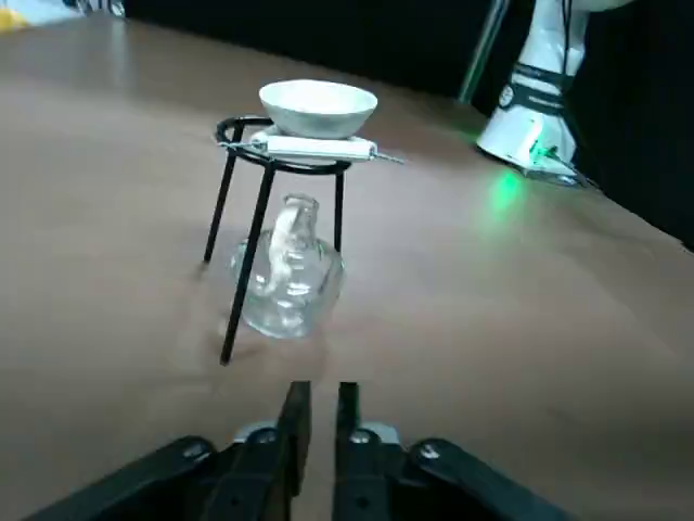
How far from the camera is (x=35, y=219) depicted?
12.99 inches

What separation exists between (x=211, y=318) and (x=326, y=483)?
0.14 metres

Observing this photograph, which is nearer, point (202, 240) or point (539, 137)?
point (202, 240)

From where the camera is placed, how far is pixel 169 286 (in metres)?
0.30

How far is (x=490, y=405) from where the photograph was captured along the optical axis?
28.5 centimetres

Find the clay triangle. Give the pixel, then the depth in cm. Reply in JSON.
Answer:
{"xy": [316, 149], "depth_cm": 22.5}

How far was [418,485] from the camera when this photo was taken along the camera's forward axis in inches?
3.89

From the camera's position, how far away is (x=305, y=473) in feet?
0.70

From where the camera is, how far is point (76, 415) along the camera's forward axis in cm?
20.9

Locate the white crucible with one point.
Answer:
(318, 109)

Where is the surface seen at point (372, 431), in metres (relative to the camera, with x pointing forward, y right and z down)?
(0.110, 0.006, 0.043)

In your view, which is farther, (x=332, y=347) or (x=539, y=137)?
(x=539, y=137)

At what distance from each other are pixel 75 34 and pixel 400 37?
0.89 meters

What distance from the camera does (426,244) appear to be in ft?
1.52

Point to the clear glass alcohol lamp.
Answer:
(291,288)

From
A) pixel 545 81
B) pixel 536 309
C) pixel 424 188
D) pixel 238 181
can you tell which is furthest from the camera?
pixel 545 81

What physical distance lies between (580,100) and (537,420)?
2.635ft

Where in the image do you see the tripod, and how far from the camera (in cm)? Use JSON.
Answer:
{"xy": [252, 243], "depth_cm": 23.3}

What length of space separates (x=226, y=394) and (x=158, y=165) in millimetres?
322

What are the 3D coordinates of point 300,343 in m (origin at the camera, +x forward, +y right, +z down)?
(0.289, -0.033, 0.053)

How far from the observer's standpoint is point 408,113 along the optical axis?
41.47 inches
